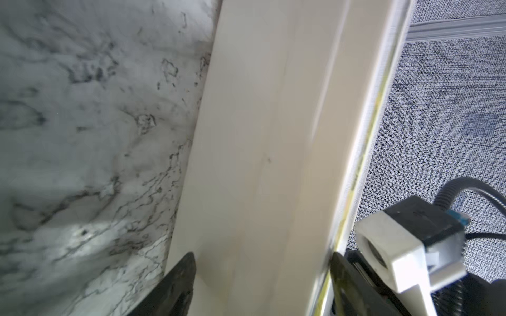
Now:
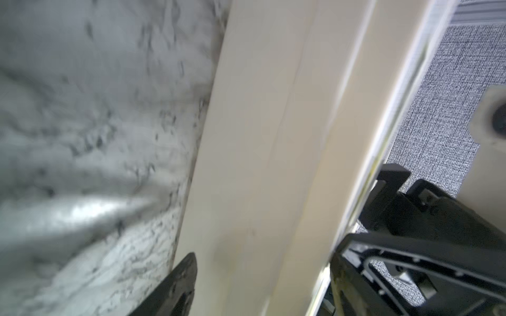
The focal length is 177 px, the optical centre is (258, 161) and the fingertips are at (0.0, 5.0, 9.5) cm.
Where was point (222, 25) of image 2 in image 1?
out of view
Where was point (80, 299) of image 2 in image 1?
[64, 269]
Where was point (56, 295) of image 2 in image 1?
[36, 258]
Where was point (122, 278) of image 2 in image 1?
[115, 250]
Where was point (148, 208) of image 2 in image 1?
[147, 166]
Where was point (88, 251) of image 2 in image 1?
[78, 205]
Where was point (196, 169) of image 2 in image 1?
[195, 134]
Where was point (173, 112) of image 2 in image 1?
[175, 64]
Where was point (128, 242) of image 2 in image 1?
[124, 204]
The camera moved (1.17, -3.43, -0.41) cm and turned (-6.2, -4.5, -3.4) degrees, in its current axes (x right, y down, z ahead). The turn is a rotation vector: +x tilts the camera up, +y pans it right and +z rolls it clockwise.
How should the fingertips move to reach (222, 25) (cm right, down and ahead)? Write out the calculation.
Same point in image 1: out of view, so can't triangulate
Depth ≈ 9.4 cm
Right of the camera ≈ -1.9 cm
Down from the camera ≈ -6.8 cm
From the fingertips = (right, down, depth) - fingertips = (-1.9, -6.8, 9.4) - (0.0, 5.0, 9.5) = (-1.9, -11.8, -0.1) cm
If I closed now, would that point be between the fingertips? no
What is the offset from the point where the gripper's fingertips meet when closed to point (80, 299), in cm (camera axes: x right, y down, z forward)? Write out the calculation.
Same point in image 1: (64, 269)
Lens distortion: small
With the camera's turn undone = (64, 269) rotated by (6.2, 4.5, 3.4) degrees = (96, 228)
Parallax in y = 228 - 299 = -71 px
Pixels from centre = 228 - 161 = 67 px
Depth = (focal length * move down - pixels from centre * move ahead) / parallax = (177 * (-3.43) - 67 * (-0.41)) / (-71) = (-607.11 - (-27.47)) / (-71) = -579.64 / (-71) = 8.2 cm
Right of the camera ≈ -8.3 cm
Down from the camera ≈ 6.0 cm
From the fingertips = (right, down, depth) - fingertips = (-8.3, 6.0, 8.2) - (0.0, 5.0, 9.5) = (-8.3, 1.0, -1.3) cm
If I closed now, would that point be between the fingertips? no
